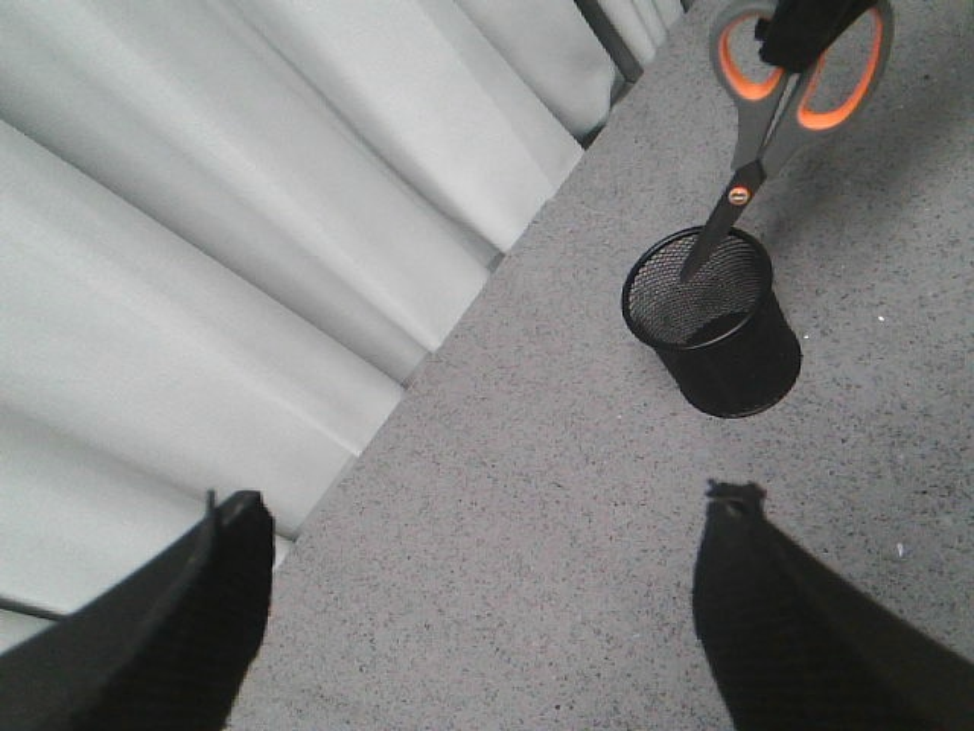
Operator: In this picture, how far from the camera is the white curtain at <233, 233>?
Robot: 0.539 meters
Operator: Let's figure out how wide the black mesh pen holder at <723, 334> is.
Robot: 0.080 meters
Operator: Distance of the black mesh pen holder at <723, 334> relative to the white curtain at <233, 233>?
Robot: 0.343 meters
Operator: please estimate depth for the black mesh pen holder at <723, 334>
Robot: 0.420 meters
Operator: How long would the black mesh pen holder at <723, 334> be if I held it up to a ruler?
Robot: 0.125 meters
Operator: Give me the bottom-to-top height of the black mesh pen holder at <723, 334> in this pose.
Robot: 0.094 meters
